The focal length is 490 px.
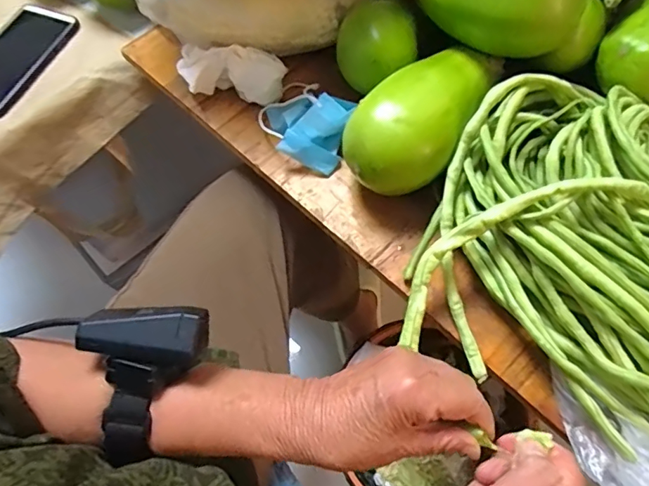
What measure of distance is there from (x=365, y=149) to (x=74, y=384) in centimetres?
25.8

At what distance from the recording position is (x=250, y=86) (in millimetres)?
501

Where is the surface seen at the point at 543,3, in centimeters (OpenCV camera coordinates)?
(18.1, -19.7, 38.7)

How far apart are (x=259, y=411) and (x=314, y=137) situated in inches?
10.17

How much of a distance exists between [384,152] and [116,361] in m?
0.24

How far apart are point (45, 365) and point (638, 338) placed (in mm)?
390

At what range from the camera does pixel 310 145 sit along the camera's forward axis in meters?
0.46

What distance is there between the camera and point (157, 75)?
21.46 inches

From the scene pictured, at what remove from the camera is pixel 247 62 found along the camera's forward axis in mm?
497

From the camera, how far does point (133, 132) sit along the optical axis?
63.1 centimetres

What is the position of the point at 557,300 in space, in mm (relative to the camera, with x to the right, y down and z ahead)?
(176, 44, 353)

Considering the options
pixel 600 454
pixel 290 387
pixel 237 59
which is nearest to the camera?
pixel 290 387

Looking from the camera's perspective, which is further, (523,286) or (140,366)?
(523,286)

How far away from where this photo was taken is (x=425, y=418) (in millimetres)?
272

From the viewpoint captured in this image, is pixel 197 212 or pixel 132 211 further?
pixel 132 211

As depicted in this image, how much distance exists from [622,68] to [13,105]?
627 millimetres

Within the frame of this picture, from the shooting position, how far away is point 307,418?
0.962 ft

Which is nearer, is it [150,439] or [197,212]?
[150,439]

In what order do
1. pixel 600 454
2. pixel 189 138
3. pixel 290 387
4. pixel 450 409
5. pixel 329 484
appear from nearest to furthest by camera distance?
pixel 450 409 < pixel 290 387 < pixel 600 454 < pixel 189 138 < pixel 329 484

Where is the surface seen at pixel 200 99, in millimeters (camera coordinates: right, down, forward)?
(-127, -149, 522)

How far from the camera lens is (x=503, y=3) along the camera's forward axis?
1.316 ft

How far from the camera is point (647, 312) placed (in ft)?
1.07

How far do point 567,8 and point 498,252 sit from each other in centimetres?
21.1
